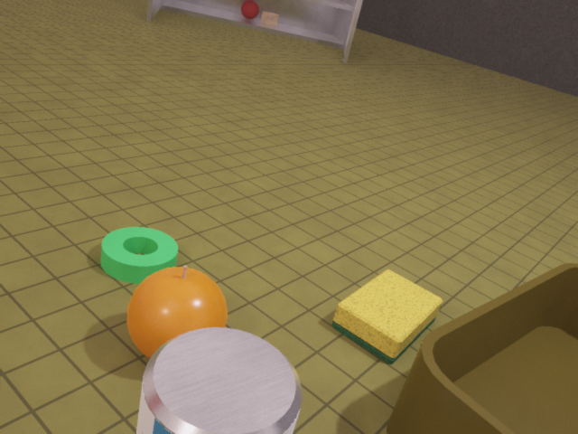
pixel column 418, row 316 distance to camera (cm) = 47
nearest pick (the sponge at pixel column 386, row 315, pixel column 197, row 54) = sponge at pixel column 386, row 315
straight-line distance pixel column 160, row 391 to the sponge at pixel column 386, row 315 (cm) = 28
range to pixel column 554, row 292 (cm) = 51
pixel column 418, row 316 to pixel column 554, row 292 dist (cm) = 15
